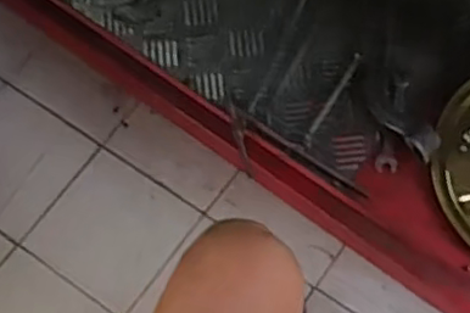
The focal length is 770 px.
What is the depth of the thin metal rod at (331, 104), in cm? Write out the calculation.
Edges: (360, 54), (303, 146)
Physical size ≈ 11.9 cm
Size in pixels = sqrt((360 - 303)^2 + (146 - 54)^2) = 108 px
Depth = focal length * physical size / size in pixels = 770 * 11.9 / 108 = 84.8 cm
